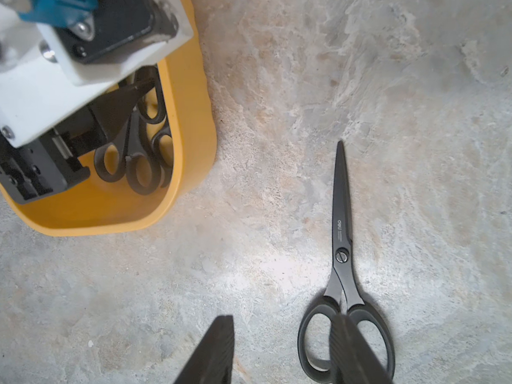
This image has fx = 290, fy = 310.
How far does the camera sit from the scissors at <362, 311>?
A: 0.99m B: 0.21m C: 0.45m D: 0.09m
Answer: B
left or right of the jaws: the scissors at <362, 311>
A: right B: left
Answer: A
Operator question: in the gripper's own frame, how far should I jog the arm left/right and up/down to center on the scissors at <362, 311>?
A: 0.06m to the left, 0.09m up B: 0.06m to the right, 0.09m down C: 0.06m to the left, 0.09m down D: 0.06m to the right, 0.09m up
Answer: B
